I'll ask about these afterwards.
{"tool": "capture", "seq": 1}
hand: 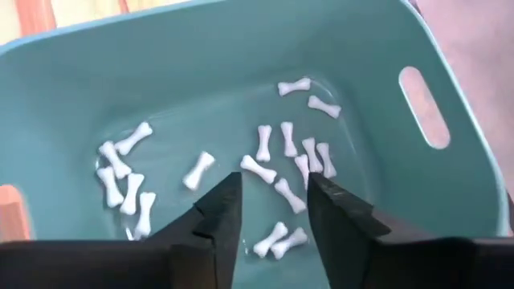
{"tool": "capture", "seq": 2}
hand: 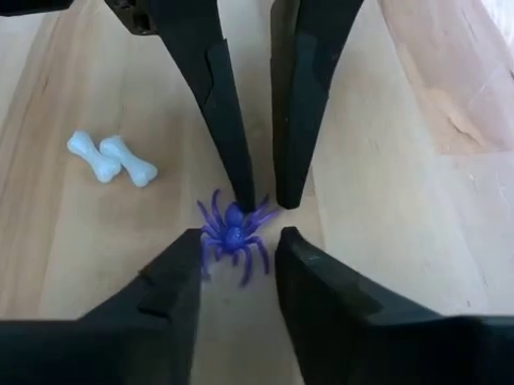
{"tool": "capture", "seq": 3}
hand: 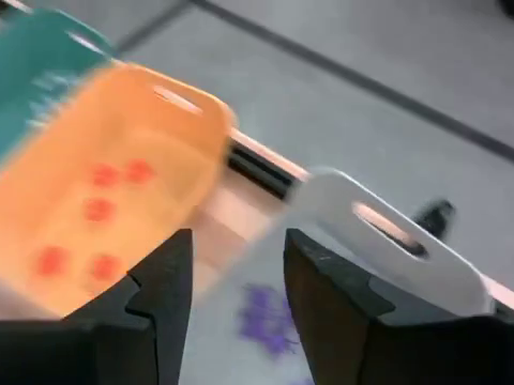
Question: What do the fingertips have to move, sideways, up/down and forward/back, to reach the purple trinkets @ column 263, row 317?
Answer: Right by 3.1 cm, down by 13.7 cm, forward by 13.2 cm.

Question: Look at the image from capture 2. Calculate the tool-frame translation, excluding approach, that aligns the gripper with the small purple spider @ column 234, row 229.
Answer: Left by 0.4 cm, up by 0.8 cm.

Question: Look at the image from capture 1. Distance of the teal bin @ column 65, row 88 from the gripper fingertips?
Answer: 10.7 cm.

